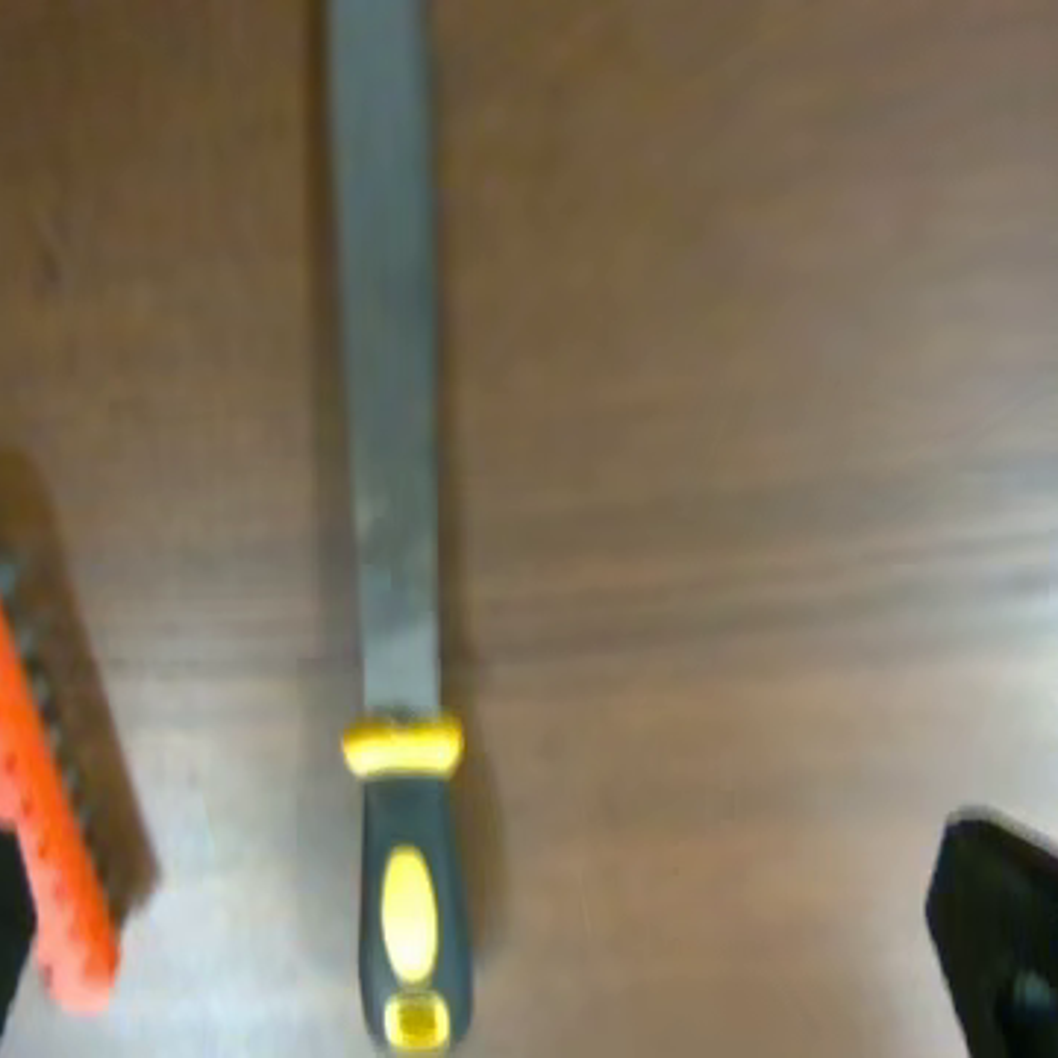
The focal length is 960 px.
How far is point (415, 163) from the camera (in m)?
0.164
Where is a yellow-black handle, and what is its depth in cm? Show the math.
Location: (404, 753)
Edges: (364, 889), (461, 884)
Apparent size = √((461 - 364)² + (889 - 884)²) = 97 px
Actual size ≈ 2.2 cm
Depth = focal length · actual size / apparent size = 960 · 2.2 / 97 = 21.8 cm
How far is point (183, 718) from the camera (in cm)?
21.9
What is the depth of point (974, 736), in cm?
21.7
